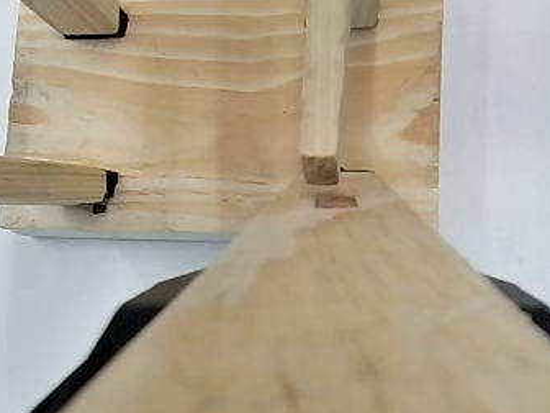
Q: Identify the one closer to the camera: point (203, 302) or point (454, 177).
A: Point (203, 302)
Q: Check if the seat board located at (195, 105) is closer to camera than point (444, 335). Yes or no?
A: No
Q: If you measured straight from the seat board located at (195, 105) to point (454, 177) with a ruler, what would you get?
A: 12.3 centimeters
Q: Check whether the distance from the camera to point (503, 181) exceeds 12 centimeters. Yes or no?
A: Yes
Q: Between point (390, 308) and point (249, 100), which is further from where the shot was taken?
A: Point (249, 100)
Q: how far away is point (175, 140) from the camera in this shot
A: 22.0 centimeters
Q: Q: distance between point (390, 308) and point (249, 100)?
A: 16.3 centimeters
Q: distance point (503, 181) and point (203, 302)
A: 19.8 centimeters
